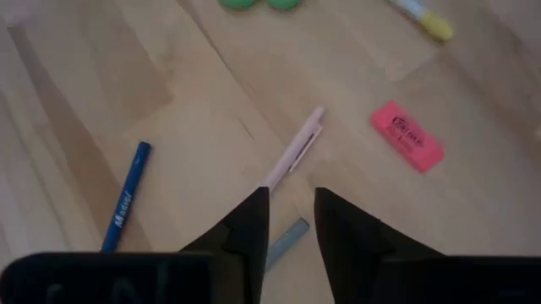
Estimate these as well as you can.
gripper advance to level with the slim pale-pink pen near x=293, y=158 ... 7.9 cm
